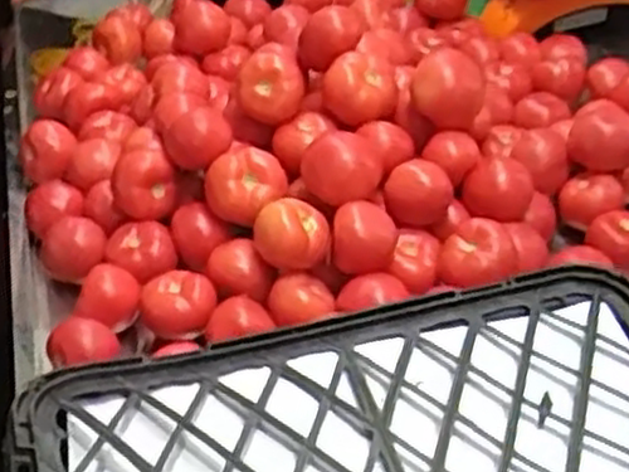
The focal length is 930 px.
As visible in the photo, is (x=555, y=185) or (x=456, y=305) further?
(x=555, y=185)

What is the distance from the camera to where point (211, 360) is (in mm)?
478

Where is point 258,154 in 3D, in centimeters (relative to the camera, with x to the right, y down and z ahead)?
(-5.4, -7.9, 91.9)

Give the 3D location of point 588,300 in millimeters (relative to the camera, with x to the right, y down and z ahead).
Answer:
(150, 35, 507)

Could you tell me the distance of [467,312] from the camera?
1.669ft

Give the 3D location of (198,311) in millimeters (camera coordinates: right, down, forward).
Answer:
(-106, 69, 853)

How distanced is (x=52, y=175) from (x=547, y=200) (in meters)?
0.54

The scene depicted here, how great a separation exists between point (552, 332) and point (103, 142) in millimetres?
670

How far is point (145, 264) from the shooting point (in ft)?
2.97

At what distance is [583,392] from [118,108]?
31.40 inches

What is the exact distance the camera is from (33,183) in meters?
1.07

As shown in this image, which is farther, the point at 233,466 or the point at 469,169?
the point at 469,169

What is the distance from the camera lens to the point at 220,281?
2.887 ft

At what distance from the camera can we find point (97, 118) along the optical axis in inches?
42.26

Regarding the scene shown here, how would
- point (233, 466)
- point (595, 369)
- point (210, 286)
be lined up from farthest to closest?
1. point (210, 286)
2. point (595, 369)
3. point (233, 466)

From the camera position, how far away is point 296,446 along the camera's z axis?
440 millimetres

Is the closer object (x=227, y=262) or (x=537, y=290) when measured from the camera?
(x=537, y=290)

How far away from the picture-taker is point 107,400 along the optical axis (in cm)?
47.2

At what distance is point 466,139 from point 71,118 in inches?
18.29

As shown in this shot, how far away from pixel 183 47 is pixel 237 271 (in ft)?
1.53

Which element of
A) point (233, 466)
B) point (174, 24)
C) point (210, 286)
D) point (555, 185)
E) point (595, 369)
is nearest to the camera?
point (233, 466)

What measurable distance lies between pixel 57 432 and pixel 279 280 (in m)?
0.44

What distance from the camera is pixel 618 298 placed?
504mm
